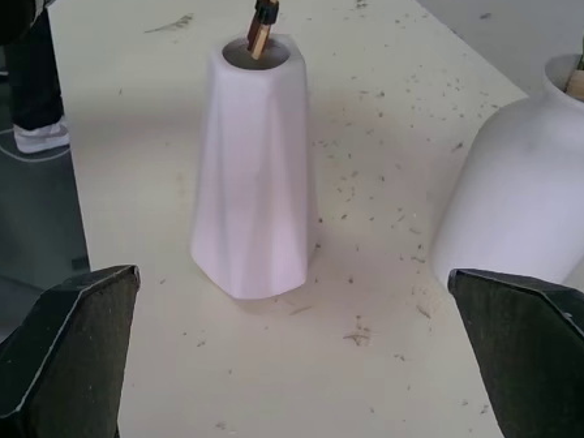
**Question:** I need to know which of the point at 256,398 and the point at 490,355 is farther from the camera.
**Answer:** The point at 256,398

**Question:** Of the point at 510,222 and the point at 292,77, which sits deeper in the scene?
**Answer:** The point at 510,222

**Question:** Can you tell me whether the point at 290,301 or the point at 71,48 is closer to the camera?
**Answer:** The point at 290,301

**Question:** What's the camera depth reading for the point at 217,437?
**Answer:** 256 millimetres

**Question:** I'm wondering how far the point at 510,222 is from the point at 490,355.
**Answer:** 192 millimetres

